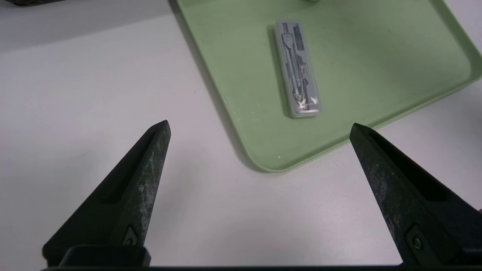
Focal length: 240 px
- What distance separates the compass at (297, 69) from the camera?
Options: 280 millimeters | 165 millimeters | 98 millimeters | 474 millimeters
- 280 millimeters
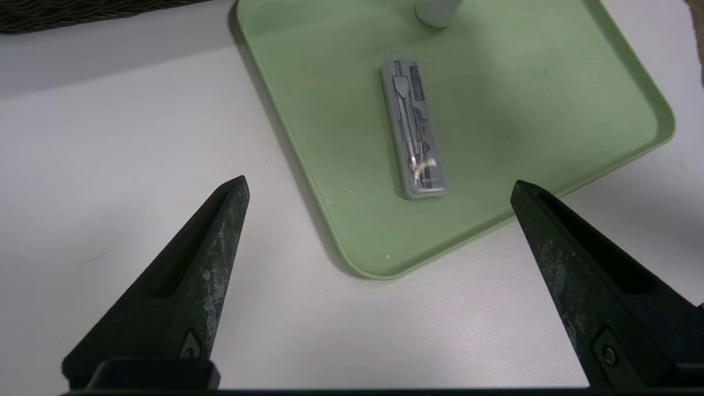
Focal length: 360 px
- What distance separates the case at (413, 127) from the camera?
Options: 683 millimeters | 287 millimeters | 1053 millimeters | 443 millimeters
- 287 millimeters
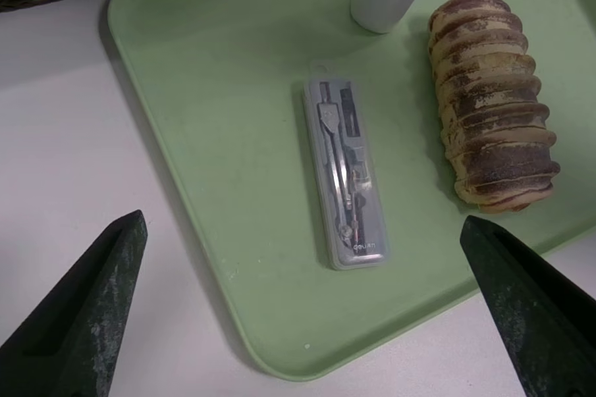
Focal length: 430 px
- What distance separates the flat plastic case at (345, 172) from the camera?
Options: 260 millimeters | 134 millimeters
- 260 millimeters
